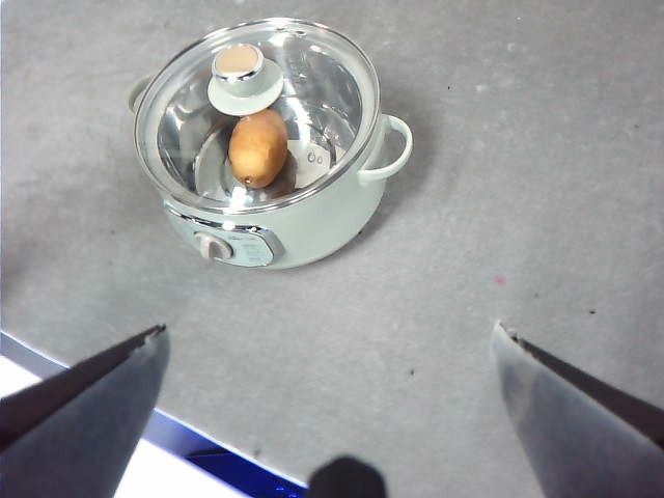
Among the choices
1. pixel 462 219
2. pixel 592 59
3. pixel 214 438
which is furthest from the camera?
pixel 592 59

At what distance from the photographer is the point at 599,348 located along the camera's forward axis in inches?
17.58

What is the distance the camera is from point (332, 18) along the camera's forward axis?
2.279ft

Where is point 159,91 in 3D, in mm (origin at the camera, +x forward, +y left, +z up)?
(454, 175, 151)

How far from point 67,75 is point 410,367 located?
655mm

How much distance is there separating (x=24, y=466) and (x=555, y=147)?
0.585 m

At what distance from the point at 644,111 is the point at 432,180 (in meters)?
0.268

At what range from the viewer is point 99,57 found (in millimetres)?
713

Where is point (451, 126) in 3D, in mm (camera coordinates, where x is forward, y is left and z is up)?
(582, -139, 151)

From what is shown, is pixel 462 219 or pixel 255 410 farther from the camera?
pixel 462 219

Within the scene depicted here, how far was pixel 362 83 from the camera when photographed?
0.446m

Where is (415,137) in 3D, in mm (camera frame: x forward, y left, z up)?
(581, -93, 137)

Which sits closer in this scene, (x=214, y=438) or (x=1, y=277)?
(x=214, y=438)

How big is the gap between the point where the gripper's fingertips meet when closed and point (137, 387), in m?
0.053

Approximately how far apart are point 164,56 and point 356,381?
553mm

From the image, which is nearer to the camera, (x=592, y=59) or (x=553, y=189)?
(x=553, y=189)

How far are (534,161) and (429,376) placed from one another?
0.281 m

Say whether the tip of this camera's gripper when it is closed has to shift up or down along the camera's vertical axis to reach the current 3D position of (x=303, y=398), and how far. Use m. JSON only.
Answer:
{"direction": "down", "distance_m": 0.122}

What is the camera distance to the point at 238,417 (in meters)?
0.455

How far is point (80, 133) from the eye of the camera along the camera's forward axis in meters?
0.645

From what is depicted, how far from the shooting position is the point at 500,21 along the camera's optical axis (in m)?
0.653

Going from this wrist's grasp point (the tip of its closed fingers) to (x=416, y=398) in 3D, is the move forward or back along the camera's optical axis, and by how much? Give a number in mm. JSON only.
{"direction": "forward", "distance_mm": 311}

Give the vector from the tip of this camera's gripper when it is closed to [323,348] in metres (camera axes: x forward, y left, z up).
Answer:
(0.343, 0.017, -0.077)

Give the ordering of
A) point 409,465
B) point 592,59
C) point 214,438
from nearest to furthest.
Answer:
point 409,465
point 214,438
point 592,59

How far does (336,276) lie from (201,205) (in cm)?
16.9

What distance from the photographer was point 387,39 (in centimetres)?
66.2

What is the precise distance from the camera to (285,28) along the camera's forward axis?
1.544ft
